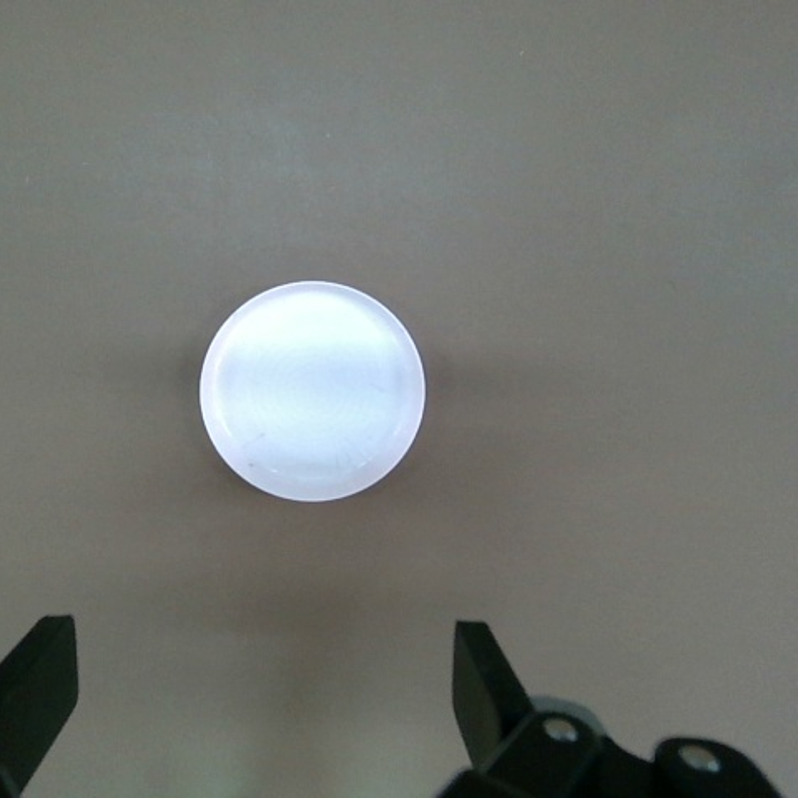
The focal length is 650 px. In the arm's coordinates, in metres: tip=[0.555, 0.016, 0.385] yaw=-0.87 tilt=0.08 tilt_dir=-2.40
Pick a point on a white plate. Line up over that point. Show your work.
White plate: pixel (311, 391)
Going straight down, the gripper lands at: (294, 386)
Offset right in the image: about 0.015 m
Offset up in the image: about -0.004 m
Image right, in the arm's axes = (cos(yaw), sin(yaw)) = (cos(-0.87), sin(-0.87)) = (0.645, -0.764)
Image up, in the arm's axes = (-sin(yaw), cos(yaw)) = (0.764, 0.645)
Move = offset right * image right + offset up * image up = 0.015 * (0.645, -0.764) + (-0.004) * (0.764, 0.645) = (0.007, -0.014) m
Target = tip + move = (0.555, 0.016) + (0.007, -0.014) = (0.562, 0.002) m
Length of the move = sqrt(0.007^2 + (-0.014)^2) = 0.016 m
Lined up to begin with (within 0.02 m)? 0.016 < 0.02, so yes
